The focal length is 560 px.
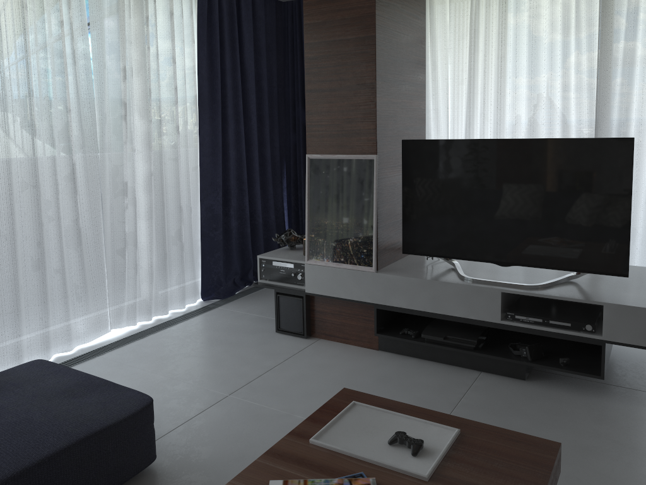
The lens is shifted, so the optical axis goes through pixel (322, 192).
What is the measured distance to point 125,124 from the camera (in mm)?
3722

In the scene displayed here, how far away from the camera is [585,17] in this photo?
4006mm

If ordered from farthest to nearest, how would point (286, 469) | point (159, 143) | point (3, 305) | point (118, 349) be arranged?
1. point (159, 143)
2. point (118, 349)
3. point (3, 305)
4. point (286, 469)

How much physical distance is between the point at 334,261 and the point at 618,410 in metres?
1.69

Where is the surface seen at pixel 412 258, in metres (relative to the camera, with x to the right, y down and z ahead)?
(0.59, 0.43, 3.68)

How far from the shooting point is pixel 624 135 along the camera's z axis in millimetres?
3874

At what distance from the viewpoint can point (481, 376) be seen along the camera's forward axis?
10.0 ft

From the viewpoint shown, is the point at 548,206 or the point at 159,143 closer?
the point at 548,206

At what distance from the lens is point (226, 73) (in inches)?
180

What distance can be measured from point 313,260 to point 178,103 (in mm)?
1660

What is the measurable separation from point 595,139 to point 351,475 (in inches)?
81.7

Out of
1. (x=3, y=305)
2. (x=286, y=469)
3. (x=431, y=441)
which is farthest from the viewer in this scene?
(x=3, y=305)

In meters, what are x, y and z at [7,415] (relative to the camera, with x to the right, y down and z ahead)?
(-1.17, 0.83, 2.07)

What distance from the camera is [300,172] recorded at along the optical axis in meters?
5.30

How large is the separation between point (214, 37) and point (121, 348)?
244 centimetres

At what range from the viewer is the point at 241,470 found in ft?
7.37

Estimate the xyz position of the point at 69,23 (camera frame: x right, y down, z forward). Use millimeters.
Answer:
(-1537, -1029, 3382)

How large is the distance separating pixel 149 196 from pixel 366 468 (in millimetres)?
2780

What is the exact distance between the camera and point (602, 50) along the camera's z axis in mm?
3936

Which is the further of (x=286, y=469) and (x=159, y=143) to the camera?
(x=159, y=143)

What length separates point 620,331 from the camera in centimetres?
267

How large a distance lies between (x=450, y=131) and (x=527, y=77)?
2.34ft

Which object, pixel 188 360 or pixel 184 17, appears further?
pixel 184 17
